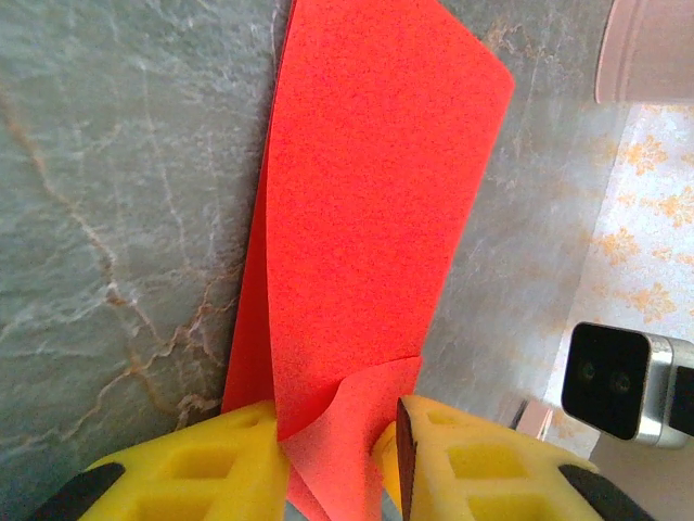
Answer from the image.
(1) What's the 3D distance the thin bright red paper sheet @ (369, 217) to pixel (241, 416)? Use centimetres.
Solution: It's about 5.5 centimetres.
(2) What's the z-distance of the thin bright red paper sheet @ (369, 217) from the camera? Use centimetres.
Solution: Approximately 10.7 centimetres.
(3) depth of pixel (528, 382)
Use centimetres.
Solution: 45.8 centimetres.
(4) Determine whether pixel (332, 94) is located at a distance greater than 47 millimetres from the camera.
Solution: yep
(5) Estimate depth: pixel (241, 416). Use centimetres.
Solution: It's 8.1 centimetres away.
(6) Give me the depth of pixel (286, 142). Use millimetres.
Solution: Looks like 82 millimetres.
